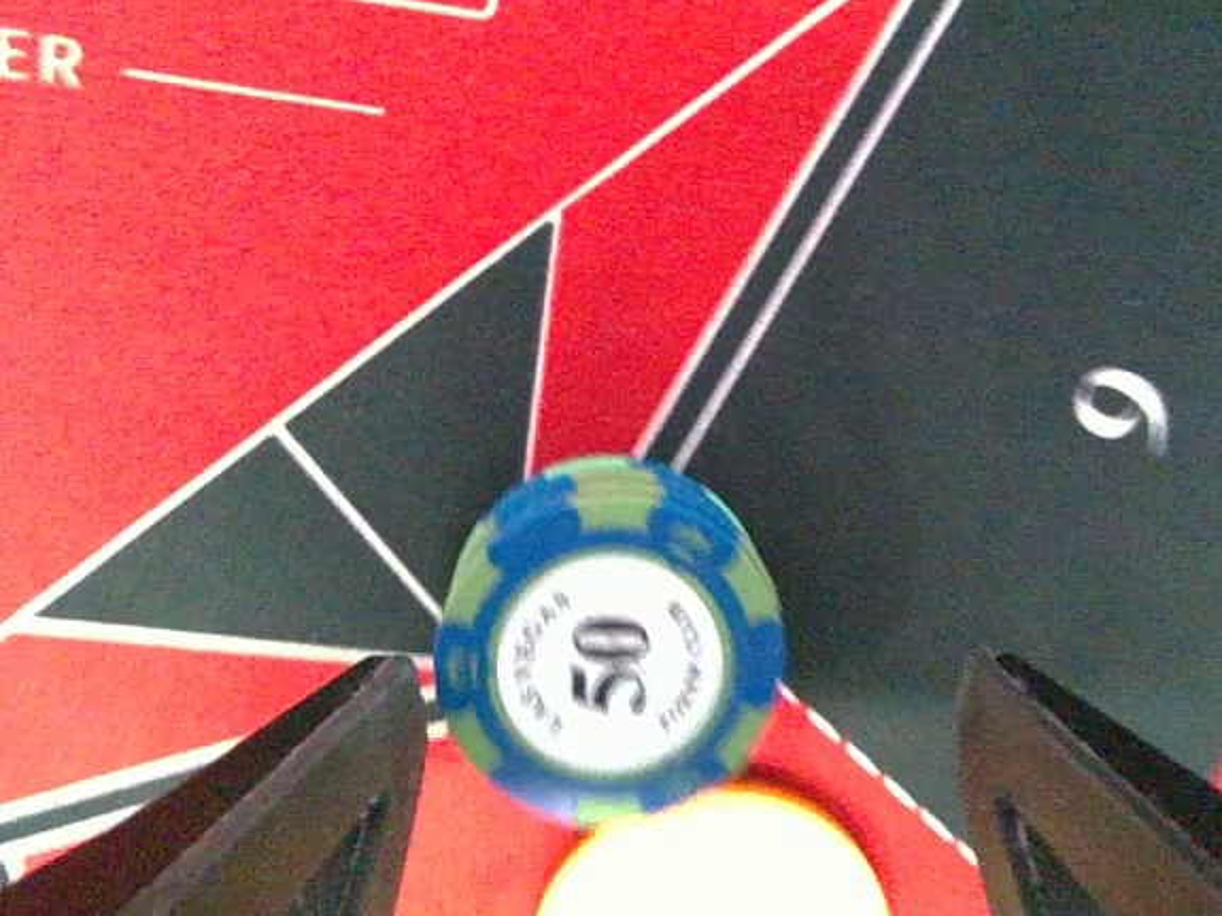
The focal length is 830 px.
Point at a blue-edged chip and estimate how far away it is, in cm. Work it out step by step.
Location: (611, 640)
Opposite edges: (534, 478), (673, 802)
Size in the image = √((673 − 534)² + (802 − 478)²) = 353 px
Actual size ≈ 4.2 cm
Distance from the camera = focal length × actual size / size in the image = 830 × 4.2 / 353 = 9.9 cm
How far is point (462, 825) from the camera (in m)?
0.11
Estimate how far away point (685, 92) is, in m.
0.10
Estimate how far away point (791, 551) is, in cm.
10.9
